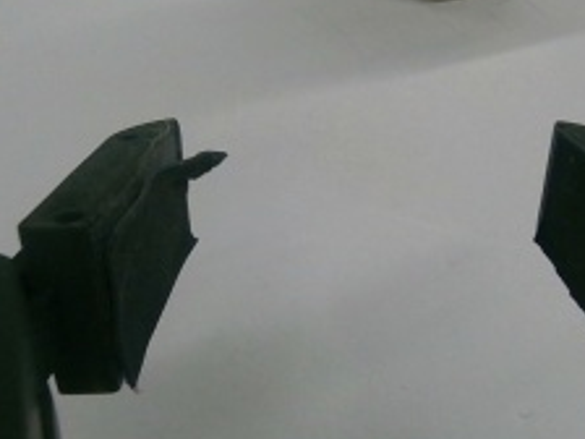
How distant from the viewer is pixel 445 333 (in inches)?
7.12

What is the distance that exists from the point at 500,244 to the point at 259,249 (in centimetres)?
8.8

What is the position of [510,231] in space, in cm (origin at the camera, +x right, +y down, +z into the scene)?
(8.2, 0.4, 20.8)

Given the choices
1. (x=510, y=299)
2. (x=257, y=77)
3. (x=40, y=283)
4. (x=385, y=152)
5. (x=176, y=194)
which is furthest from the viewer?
(x=257, y=77)

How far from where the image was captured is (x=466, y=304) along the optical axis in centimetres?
18.7

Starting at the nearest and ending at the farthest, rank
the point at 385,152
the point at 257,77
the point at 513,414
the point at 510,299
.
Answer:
the point at 513,414 → the point at 510,299 → the point at 385,152 → the point at 257,77

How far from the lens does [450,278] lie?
194mm

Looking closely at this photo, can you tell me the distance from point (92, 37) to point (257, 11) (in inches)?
3.11

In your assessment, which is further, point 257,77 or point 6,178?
point 257,77

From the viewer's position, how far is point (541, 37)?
0.29 metres

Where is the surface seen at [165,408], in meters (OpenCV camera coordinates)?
(-0.034, 0.052, 0.160)

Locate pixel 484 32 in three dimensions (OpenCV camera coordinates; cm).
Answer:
(10.2, -9.9, 28.9)

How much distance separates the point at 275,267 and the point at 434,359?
5.9cm

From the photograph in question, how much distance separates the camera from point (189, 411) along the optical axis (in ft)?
0.53

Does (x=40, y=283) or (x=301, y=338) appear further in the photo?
(x=301, y=338)

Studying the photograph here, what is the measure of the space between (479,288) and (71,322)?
0.15 meters

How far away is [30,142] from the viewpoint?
21.7 cm

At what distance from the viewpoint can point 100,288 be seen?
0.08 meters

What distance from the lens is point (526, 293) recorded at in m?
0.19

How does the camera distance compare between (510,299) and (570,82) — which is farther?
(570,82)

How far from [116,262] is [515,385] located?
138 millimetres

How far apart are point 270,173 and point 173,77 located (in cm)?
6.8

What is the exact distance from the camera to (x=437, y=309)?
18.6 centimetres
